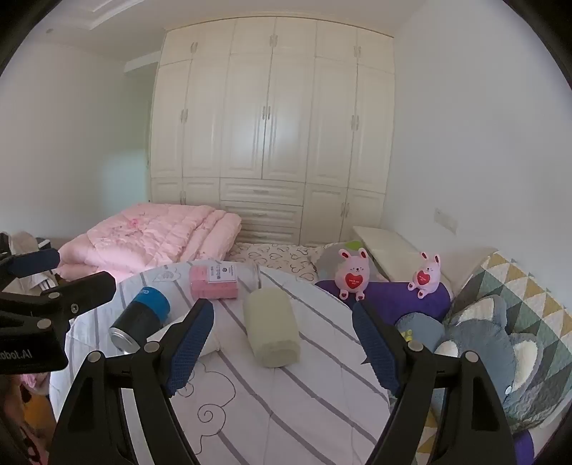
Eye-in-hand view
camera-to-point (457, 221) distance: 0.91 m
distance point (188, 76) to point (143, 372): 2.31 m
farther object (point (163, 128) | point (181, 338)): point (163, 128)
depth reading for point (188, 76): 1.48 m
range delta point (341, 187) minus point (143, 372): 1.83 m
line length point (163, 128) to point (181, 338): 2.26 m
